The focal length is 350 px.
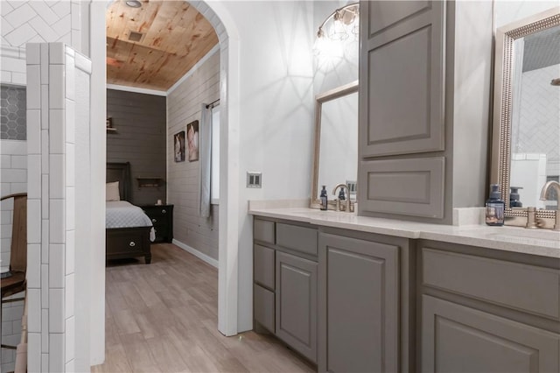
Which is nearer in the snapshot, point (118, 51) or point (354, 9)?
point (354, 9)

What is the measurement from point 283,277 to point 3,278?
1.44 metres

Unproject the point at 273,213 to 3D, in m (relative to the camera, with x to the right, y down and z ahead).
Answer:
(-0.04, 0.18, 2.35)

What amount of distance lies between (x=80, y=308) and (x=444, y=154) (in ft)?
4.99

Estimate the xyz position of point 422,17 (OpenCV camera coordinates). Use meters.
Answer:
(0.69, -0.82, 1.70)

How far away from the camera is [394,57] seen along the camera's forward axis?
6.02 ft

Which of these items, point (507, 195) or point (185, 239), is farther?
point (185, 239)

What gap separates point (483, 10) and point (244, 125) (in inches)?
62.6

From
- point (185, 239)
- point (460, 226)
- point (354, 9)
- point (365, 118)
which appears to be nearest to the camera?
point (460, 226)

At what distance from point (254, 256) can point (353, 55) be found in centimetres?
161

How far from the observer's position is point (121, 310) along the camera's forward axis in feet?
10.0

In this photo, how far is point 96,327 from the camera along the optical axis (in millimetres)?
2090

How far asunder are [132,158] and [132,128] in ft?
1.94

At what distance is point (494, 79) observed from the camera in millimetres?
1682

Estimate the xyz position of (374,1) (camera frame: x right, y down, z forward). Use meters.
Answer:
(0.53, -1.04, 1.98)

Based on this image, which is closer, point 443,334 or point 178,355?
point 443,334

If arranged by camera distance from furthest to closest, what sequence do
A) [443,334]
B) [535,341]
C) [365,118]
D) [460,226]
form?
[365,118] > [460,226] > [443,334] > [535,341]

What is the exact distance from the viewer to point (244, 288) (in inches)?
103

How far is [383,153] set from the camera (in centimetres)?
190

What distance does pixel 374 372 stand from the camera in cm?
154

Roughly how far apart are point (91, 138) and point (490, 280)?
6.88ft

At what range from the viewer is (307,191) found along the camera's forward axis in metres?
2.87

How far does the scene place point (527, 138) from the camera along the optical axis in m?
1.58
